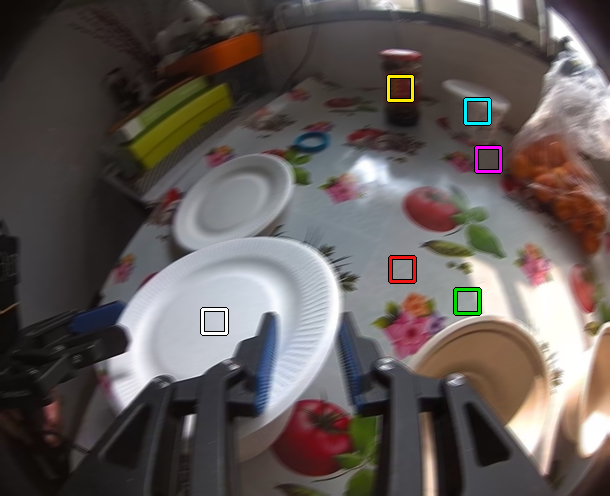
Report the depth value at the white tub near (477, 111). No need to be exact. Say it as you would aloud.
Twenty-two centimetres.
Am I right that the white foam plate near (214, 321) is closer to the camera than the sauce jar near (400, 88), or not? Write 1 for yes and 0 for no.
1
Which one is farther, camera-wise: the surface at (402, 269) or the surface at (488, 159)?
The surface at (488, 159).
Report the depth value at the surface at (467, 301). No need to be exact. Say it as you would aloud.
Seventeen centimetres.
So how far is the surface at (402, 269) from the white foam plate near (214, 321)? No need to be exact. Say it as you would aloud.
Sixteen centimetres.
